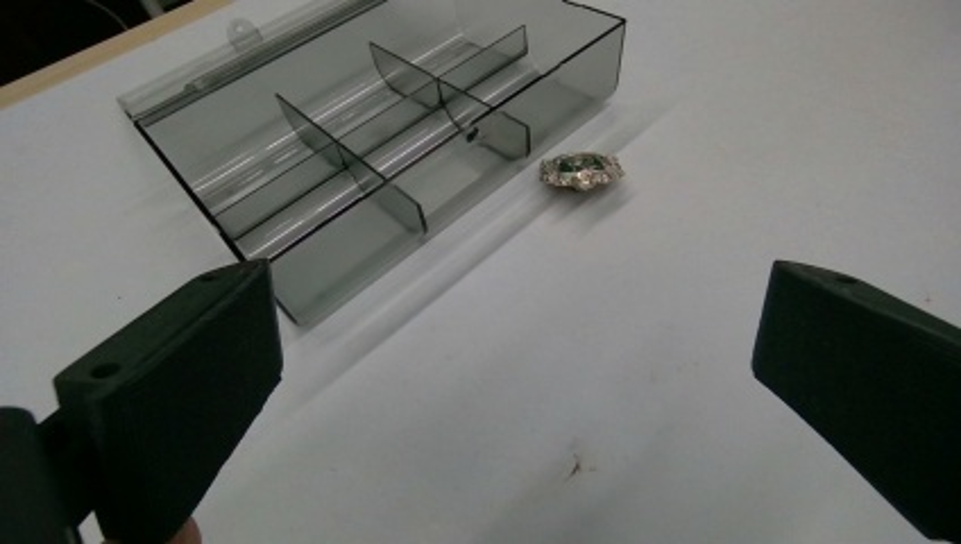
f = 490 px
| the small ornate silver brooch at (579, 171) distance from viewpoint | 20.3 centimetres |
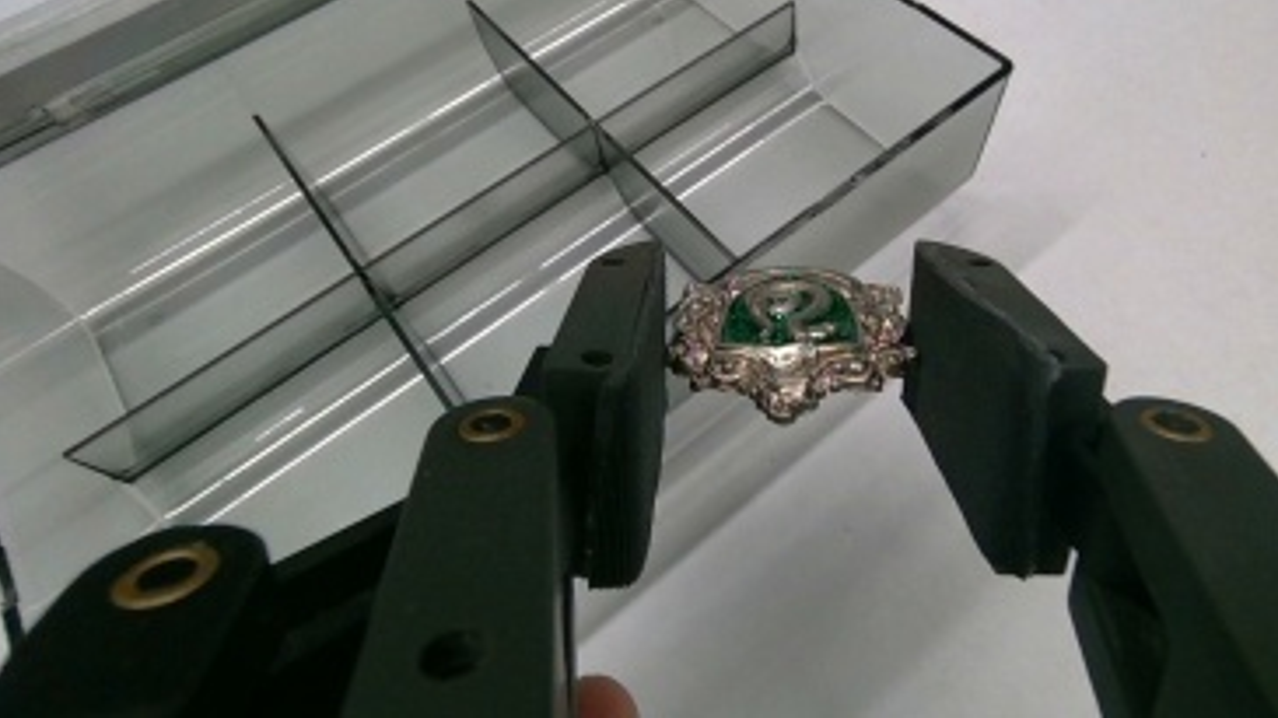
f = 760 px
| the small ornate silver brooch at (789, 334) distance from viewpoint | 9.2 centimetres |
